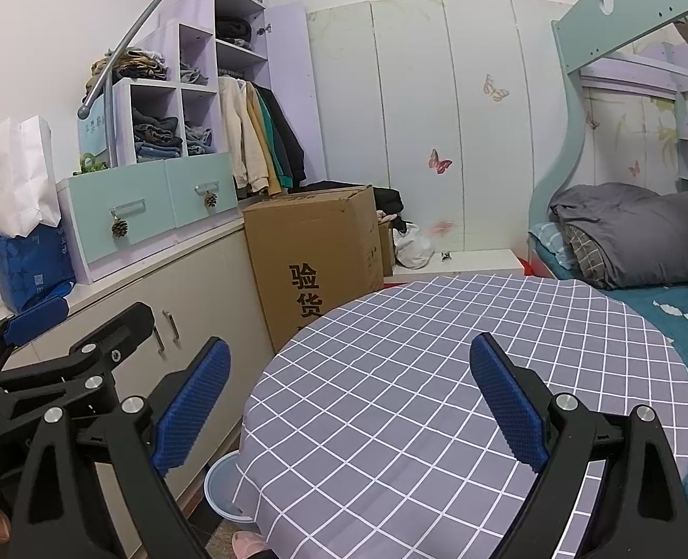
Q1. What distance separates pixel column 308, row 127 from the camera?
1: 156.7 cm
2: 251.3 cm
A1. 1

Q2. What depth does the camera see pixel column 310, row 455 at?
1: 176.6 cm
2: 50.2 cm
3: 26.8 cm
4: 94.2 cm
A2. 3

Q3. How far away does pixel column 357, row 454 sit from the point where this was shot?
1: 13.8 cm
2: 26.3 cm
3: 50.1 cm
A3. 2

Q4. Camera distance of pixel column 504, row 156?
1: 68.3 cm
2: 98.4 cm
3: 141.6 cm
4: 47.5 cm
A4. 3

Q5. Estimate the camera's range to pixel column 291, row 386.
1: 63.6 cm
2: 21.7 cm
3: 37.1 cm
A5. 3

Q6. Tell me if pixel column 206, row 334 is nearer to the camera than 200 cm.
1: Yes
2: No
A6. 1

